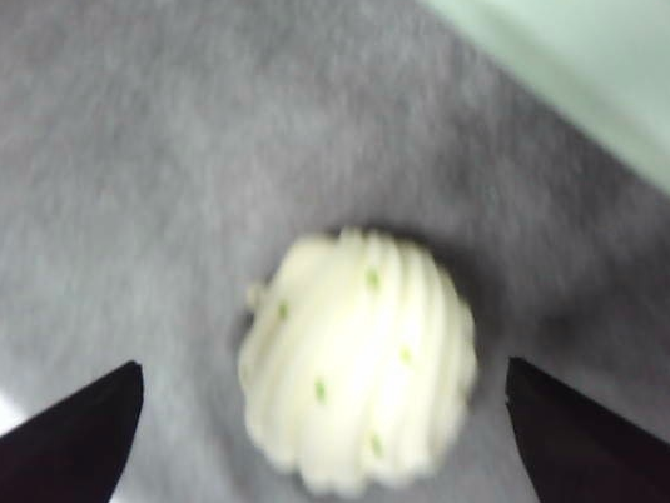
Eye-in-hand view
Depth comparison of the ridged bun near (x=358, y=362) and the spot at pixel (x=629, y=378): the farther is the spot at pixel (x=629, y=378).
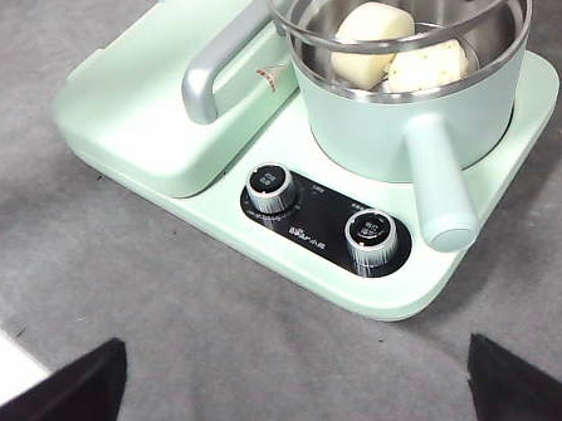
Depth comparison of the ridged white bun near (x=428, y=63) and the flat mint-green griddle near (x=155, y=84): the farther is the flat mint-green griddle.
